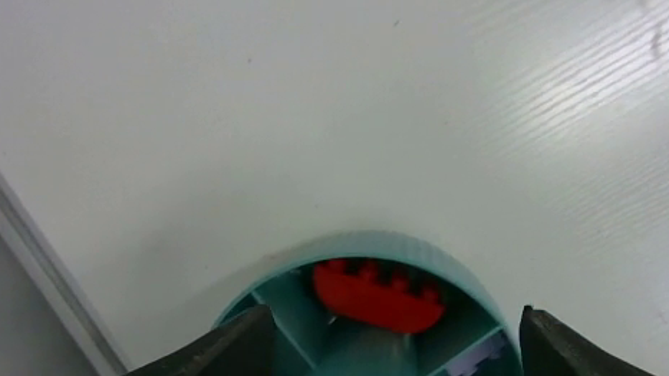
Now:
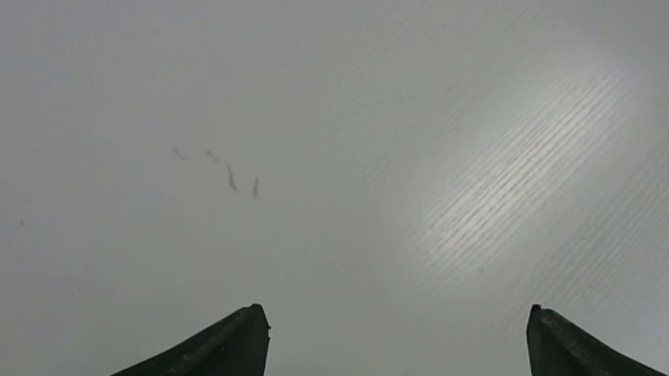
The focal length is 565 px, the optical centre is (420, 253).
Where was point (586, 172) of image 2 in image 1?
out of view
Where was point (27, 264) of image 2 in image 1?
[395, 77]
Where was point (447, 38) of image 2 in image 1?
out of view
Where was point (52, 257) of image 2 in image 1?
[424, 76]
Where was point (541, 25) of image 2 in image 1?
out of view
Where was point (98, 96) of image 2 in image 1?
out of view
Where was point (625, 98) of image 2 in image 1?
out of view
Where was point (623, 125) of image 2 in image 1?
out of view
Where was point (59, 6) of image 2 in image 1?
out of view
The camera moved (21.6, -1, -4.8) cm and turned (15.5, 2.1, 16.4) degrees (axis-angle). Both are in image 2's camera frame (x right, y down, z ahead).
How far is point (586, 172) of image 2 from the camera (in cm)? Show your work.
Same point in image 1: out of view, so can't triangulate
Depth by eye ≈ 38.7 cm
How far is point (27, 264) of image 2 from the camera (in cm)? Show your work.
Same point in image 1: (395, 77)
Lens distortion: small
Corrected for the turn = (395, 77) rotated by (-15.5, -2.1, -16.4) degrees = (350, 249)
Shift in x = 350 − 27 = 323 px
Pixels from centre = 350 − 420 = -70 px
Depth = (focal length × move right − pixels from centre × move ahead) / shift = (565 × 21.6 − (-70) × (-4.8)) / 323 = (12204 − 336) / 323 = 11868 / 323 = 36.7 cm
